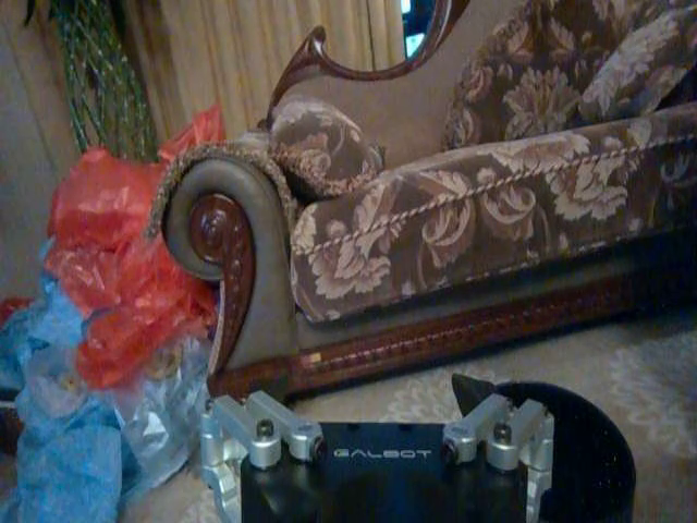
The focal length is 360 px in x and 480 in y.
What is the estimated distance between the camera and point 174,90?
219.1cm

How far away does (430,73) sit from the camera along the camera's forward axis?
168.1cm

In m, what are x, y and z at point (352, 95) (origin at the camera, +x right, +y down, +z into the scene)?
(-0.005, -0.597, 1.670)

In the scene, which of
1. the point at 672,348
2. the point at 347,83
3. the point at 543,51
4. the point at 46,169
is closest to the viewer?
the point at 672,348

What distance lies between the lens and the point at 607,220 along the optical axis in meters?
0.870

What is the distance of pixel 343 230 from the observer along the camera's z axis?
872 mm

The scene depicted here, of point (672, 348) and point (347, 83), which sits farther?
point (347, 83)

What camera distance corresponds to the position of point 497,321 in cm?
101.2

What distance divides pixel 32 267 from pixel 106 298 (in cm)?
111.7

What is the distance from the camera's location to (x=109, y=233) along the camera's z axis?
115.4 centimetres

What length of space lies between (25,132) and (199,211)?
161.6 centimetres

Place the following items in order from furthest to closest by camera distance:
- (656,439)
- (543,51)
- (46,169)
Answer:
(46,169) > (543,51) > (656,439)

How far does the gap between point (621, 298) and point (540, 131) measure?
0.592 meters

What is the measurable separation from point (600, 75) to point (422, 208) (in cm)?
95.4

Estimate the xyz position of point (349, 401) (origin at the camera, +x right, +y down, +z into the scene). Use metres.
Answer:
(-0.013, 0.305, 1.056)

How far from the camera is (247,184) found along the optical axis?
894 mm

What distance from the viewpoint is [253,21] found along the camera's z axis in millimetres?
2121

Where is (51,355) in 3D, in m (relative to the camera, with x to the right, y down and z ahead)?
(-0.882, 0.201, 1.031)

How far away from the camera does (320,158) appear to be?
95.6cm

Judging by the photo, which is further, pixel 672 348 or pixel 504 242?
pixel 672 348

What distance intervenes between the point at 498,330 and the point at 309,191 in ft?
2.002

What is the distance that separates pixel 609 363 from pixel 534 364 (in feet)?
0.621

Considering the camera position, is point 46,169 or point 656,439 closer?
point 656,439
